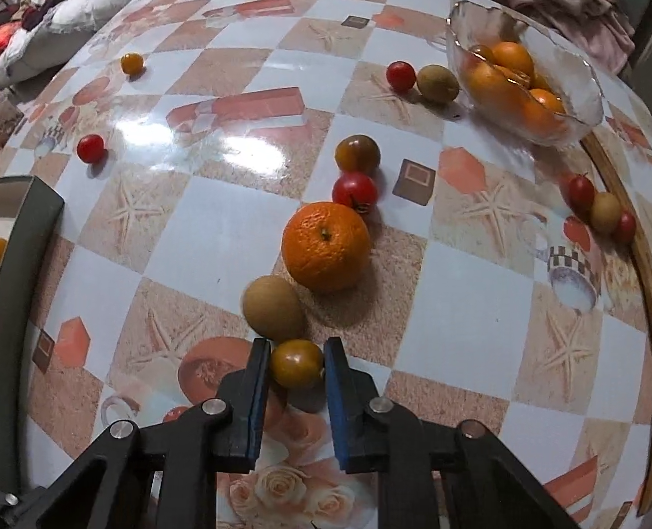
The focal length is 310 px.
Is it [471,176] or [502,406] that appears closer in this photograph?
[502,406]

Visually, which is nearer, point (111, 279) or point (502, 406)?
point (502, 406)

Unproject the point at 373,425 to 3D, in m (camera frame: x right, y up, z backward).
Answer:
(0.014, -0.043, -0.075)

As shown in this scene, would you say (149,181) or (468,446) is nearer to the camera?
(468,446)

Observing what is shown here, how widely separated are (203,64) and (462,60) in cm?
18.8

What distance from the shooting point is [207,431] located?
0.214 feet

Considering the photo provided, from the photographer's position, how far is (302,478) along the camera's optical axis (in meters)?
0.11

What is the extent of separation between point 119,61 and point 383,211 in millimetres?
305

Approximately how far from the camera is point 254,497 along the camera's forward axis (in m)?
0.11

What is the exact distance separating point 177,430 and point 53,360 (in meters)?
0.14

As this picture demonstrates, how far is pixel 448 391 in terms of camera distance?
122 millimetres

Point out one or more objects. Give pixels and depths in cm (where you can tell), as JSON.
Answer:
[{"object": "round brown fruit", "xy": [274, 306], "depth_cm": 11.4}, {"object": "yellow-brown tomato", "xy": [297, 363], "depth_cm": 11.1}, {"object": "glass bowl", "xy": [584, 99]}]

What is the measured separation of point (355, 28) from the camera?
0.20 meters

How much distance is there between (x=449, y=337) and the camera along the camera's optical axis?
5.09 inches

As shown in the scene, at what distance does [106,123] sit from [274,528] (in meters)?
0.29

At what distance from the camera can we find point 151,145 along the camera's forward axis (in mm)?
166

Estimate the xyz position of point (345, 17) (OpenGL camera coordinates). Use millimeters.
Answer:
(24, 219, -208)

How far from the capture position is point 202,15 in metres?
0.22
